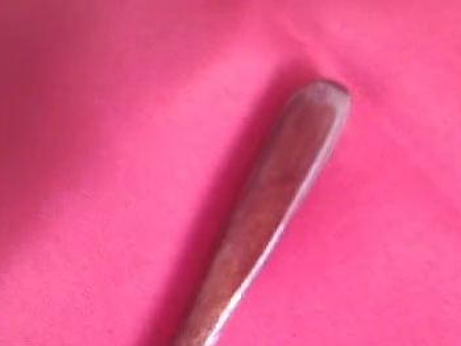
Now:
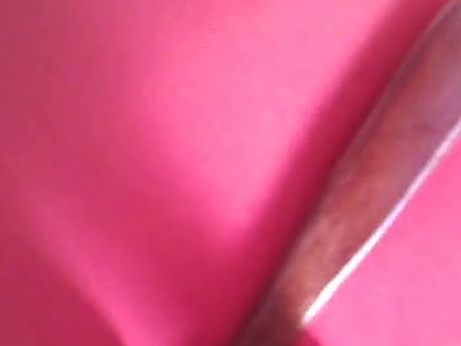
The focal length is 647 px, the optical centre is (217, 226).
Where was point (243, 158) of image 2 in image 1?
[168, 207]
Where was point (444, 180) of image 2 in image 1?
[308, 212]
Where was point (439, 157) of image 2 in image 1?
[300, 196]
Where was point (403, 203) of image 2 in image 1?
[280, 229]
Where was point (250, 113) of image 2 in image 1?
[170, 176]
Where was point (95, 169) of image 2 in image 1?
[65, 222]
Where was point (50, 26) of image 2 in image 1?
[29, 128]
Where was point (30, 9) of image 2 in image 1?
[14, 117]
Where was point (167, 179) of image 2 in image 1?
[117, 225]
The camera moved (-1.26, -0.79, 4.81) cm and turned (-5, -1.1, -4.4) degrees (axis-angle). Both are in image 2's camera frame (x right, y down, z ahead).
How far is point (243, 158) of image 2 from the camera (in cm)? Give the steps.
Same point in image 1: (168, 207)
Lens distortion: small
With the camera's turn undone = (168, 207) rotated by (5, 1.1, 4.4) degrees = (184, 147)
Disparity in x = 184 − 243 = -59 px
Pixels from centre = 184 − 217 = -33 px
Depth = (focal length × move right − pixels from centre × move ahead) / disparity = (647 × (-1.26) − (-33) × 4.81) / (-59) = (-815.22 − (-158.73)) / (-59) = -656.49 / (-59) = 11.1 cm
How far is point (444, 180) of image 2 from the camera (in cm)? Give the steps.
Same point in image 1: (308, 212)
Lens distortion: small
With the camera's turn undone = (308, 212) rotated by (5, 1.1, 4.4) degrees = (324, 163)
Disparity in x = 324 − 444 = -120 px
Pixels from centre = 324 − 217 = 107 px
Depth = (focal length × move right − pixels from centre × move ahead) / disparity = (647 × (-1.26) − 107 × 4.81) / (-120) = (-815.22 − 514.67) / (-120) = -1329.89 / (-120) = 11.1 cm
